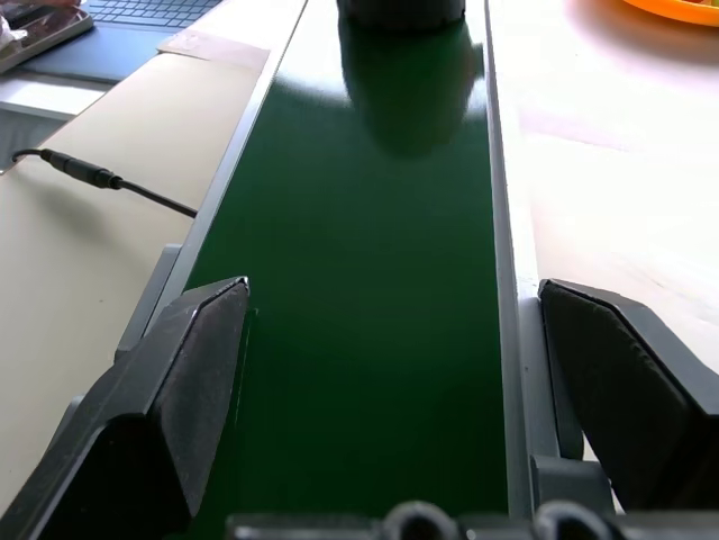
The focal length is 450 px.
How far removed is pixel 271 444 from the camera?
0.088 metres

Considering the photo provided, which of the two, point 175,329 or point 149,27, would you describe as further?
point 149,27

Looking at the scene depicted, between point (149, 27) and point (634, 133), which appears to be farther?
point (149, 27)

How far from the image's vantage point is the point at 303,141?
147 mm

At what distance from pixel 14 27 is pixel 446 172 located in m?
0.612

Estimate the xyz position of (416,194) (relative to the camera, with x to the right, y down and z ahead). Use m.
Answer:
(0.016, -0.023, 0.128)

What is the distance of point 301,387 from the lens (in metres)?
0.096

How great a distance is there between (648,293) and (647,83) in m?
0.153

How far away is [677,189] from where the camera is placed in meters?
0.198

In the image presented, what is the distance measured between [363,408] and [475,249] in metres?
0.051

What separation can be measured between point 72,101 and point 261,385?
1.512 feet

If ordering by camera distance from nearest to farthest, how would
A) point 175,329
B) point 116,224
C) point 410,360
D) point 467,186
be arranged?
point 175,329 → point 410,360 → point 467,186 → point 116,224

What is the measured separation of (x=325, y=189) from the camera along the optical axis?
0.434 feet

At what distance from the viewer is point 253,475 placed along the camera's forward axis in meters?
0.085

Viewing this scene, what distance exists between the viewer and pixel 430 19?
0.176 m

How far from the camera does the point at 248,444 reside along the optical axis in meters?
0.088

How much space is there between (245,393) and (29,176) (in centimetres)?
21.7

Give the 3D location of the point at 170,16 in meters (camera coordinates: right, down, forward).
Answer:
(-0.211, -0.285, 0.485)

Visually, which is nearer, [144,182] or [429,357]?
[429,357]

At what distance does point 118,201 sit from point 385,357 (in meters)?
0.176

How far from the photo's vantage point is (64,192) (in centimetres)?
22.0

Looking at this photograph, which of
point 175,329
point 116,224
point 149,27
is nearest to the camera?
point 175,329

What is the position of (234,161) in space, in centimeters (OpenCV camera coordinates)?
(-4.1, -3.6, 14.3)
